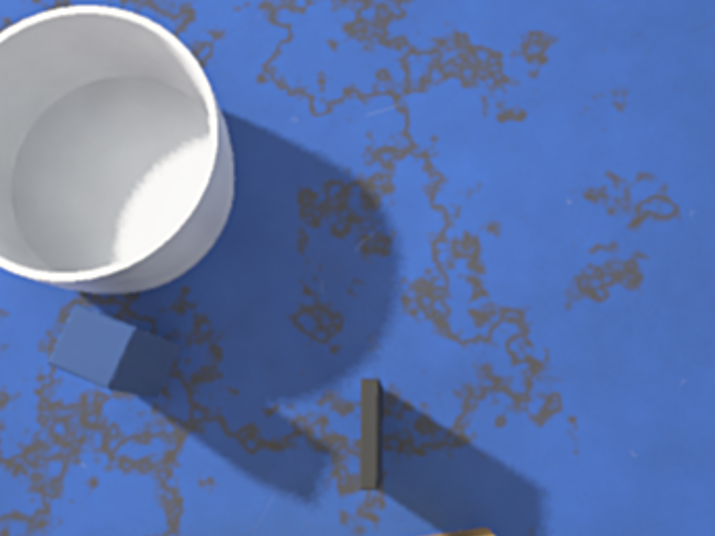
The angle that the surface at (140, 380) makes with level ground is 90°.
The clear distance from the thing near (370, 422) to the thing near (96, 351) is 8 centimetres.
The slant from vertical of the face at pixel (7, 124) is 7°.
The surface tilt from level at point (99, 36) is 87°.
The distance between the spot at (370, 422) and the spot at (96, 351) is 10 centimetres.
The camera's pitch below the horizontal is 77°.
